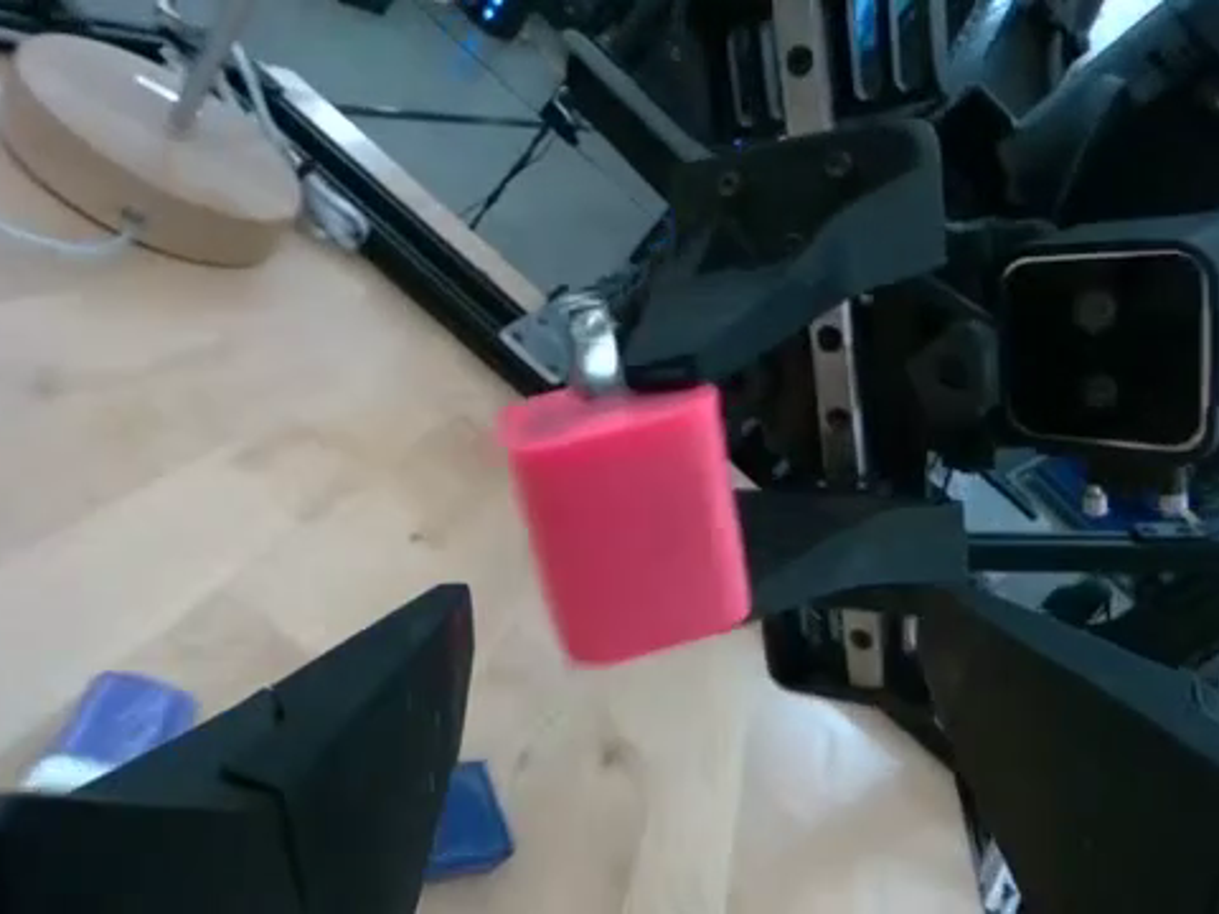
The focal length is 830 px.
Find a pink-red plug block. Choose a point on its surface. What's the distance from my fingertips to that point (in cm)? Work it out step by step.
Where the fingertips would meet: at (692, 609), depth ≈ 11.0 cm
Pink-red plug block: at (618, 458), depth ≈ 12.3 cm
Ahead = object depth - fingertip depth = 12.3 - 11.0 = 1.3 cm
Right of the fingertips ≈ -1.0 cm
Down from the fingertips ≈ -2.0 cm
Total distance = sqrt(ahead^2 + right^2 + down^2) = sqrt(1.3^2 + (-1.0)^2 + (-2.0)^2) = 2.6 cm
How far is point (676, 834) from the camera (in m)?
0.352
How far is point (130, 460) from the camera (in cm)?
30.0
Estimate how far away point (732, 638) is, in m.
0.505
